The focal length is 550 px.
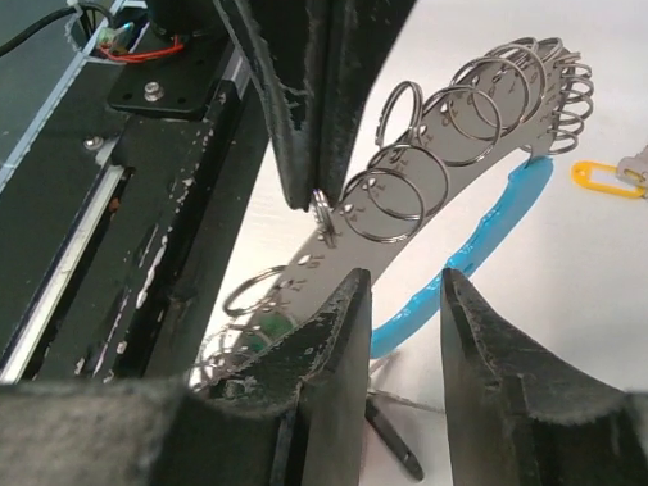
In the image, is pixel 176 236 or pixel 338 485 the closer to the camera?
pixel 338 485

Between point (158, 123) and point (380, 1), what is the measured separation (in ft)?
1.11

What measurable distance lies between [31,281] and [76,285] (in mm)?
25

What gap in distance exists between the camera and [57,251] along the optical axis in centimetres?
35.7

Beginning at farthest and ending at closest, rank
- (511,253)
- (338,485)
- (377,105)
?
(377,105) > (511,253) > (338,485)

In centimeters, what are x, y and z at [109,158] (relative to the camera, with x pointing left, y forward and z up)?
(14.0, 39.1, 5.7)

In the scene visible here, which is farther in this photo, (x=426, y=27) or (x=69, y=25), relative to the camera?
(x=69, y=25)

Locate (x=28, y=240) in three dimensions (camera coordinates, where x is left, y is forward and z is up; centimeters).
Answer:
(17.6, 36.6, 0.2)

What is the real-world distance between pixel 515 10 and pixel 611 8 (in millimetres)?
81

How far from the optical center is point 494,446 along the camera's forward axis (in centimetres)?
5.5

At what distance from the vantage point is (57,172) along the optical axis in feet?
1.28

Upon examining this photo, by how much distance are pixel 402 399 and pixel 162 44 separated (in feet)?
1.05

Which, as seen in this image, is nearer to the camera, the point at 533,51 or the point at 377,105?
the point at 533,51

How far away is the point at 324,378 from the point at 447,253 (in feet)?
0.84

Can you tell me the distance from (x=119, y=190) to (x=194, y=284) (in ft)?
0.28

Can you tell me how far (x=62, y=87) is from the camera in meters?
0.43

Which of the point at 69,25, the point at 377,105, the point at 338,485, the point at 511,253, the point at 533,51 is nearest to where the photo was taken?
the point at 338,485

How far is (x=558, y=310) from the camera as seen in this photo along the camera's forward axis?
296mm

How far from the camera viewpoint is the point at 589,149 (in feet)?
1.14

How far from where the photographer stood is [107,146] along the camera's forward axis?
1.303 ft

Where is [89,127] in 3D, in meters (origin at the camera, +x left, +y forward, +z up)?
(0.160, 0.408, 0.081)

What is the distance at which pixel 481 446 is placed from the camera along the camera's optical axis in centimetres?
6.5

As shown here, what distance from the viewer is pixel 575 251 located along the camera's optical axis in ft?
1.03
